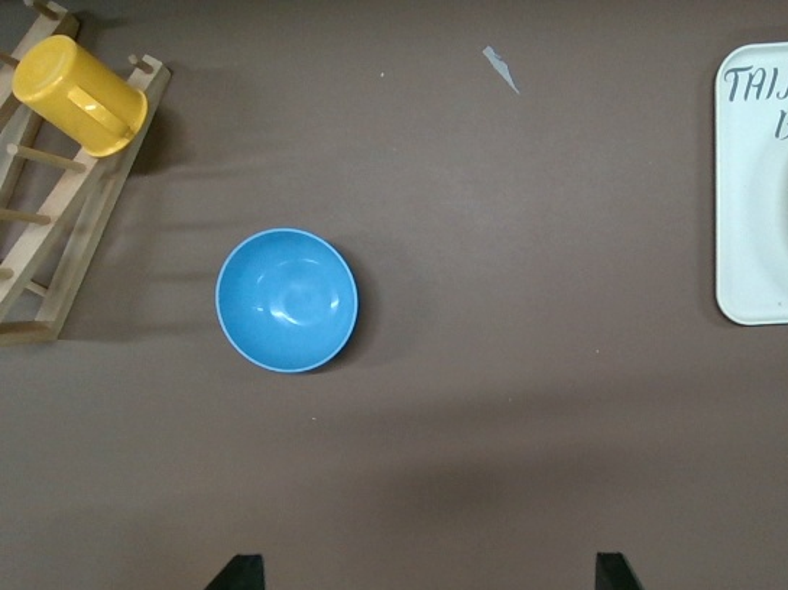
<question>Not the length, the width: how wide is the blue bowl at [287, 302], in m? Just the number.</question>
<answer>0.132</answer>
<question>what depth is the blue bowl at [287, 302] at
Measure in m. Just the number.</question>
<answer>0.561</answer>
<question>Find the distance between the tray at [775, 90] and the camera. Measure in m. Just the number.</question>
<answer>0.535</answer>
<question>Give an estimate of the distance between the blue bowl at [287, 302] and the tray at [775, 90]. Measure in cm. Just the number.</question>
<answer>52.0</answer>
